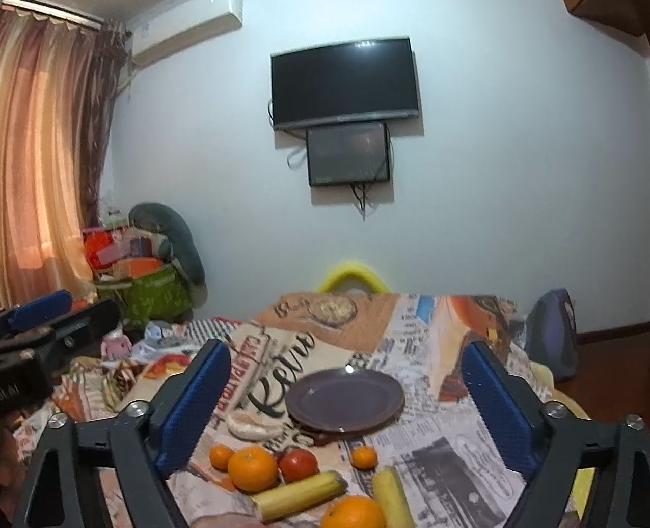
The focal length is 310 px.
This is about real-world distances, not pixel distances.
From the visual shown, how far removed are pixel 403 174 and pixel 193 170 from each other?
1175 millimetres

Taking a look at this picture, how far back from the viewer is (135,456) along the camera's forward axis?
0.060m

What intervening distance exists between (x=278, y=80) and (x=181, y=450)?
1656mm

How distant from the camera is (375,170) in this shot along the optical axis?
1.385 m

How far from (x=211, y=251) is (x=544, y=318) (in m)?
1.816

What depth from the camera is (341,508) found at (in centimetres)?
23.3

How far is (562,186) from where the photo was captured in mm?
1246

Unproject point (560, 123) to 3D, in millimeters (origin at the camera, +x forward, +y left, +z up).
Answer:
(1173, -1201, 731)

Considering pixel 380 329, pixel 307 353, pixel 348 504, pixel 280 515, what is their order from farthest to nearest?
pixel 380 329 → pixel 307 353 → pixel 280 515 → pixel 348 504

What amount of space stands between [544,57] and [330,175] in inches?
53.83

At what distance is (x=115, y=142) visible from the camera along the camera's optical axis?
70.15 inches

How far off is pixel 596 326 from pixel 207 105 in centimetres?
266.2

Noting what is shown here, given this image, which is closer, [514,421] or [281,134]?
[514,421]

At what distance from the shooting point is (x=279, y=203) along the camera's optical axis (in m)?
1.604

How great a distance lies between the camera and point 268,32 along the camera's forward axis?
1.412m

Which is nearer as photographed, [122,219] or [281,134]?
[281,134]

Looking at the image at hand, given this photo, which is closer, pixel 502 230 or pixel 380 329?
pixel 380 329

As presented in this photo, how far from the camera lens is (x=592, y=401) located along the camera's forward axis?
96.3cm

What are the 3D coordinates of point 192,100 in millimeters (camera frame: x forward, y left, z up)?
(1596, 812, 974)

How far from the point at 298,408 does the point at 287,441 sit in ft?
0.203

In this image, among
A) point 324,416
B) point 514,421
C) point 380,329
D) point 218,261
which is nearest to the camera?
point 514,421

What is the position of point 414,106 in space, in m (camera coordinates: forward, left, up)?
(1.291, -0.405, 0.730)

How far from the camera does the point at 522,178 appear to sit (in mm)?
1296
